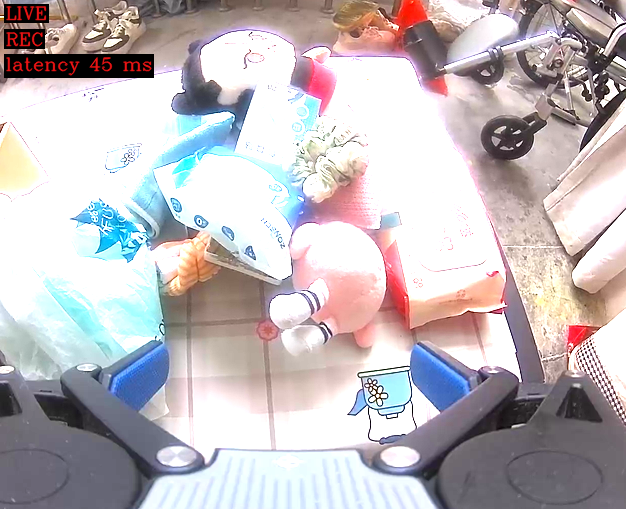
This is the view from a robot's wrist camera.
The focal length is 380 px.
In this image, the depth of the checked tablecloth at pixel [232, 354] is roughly 361 millimeters.
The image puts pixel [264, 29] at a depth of 1288 millimeters.
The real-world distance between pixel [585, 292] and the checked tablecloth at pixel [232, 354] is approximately 999 millimeters.
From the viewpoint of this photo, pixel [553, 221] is 948 millimeters away.
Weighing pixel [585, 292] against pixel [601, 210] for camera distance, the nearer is pixel [601, 210].
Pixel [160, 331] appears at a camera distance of 303 millimeters.
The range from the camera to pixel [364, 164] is 332 millimeters.
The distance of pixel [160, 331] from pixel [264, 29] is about 1362 millimeters.
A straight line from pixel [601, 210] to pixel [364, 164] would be 813 millimeters long.
